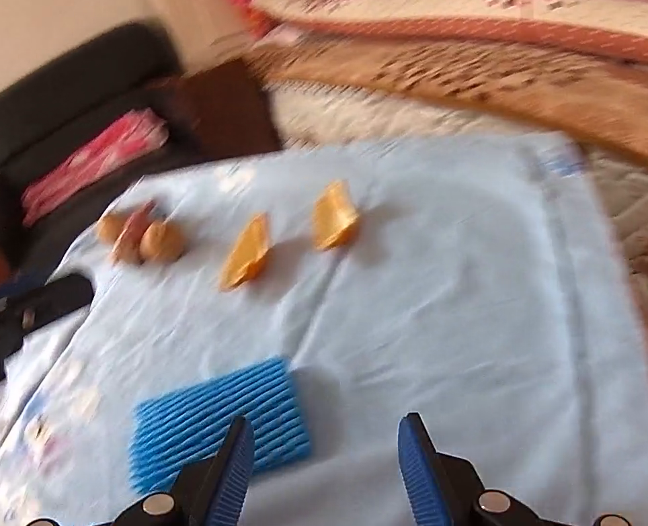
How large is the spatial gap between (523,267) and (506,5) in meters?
0.653

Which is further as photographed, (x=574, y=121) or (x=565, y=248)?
(x=574, y=121)

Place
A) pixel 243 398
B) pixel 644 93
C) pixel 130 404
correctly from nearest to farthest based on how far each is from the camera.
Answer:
pixel 243 398 → pixel 130 404 → pixel 644 93

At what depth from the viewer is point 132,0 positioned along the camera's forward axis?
3.882ft

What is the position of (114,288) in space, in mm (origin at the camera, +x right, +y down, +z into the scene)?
(-176, 17, 318)

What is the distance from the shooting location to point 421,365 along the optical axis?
192 millimetres

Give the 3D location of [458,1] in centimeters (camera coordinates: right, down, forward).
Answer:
(26.3, -54.4, 68.9)

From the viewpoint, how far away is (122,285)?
319mm

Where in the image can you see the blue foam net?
[224,423]

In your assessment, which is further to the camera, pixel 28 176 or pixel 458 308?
pixel 28 176

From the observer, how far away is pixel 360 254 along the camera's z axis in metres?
0.272

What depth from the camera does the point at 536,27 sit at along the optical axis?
57.6cm

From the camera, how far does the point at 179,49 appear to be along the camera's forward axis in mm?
1279

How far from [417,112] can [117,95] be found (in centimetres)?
102.1

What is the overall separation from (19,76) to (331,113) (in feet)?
3.827

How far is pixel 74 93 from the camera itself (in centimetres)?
109.5

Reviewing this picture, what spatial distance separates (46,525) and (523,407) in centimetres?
17.6

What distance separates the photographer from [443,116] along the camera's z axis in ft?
1.956
